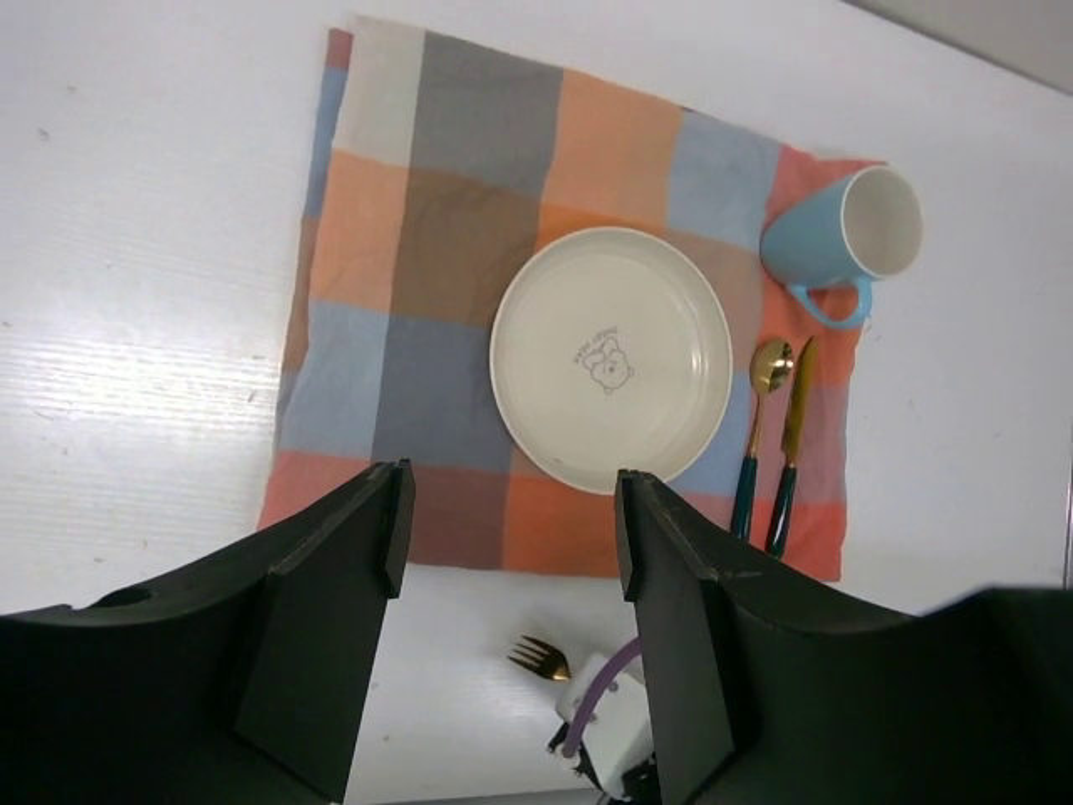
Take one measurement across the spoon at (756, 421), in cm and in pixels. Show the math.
True span ≈ 15.7 cm
Edge pixels: (731, 521), (778, 339)
Span in the image = √((778 − 731)² + (521 − 339)²) = 188 px
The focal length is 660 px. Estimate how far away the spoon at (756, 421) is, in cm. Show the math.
Distance from the camera = focal length × true span ÷ span in the image = 660 × 15.7 ÷ 188 = 55.1 cm
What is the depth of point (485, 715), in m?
0.479
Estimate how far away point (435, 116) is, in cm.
45.7
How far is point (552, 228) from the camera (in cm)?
48.8
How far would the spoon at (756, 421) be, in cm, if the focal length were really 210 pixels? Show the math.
Distance from the camera = focal length × true span ÷ span in the image = 210 × 15.7 ÷ 188 = 17.5 cm
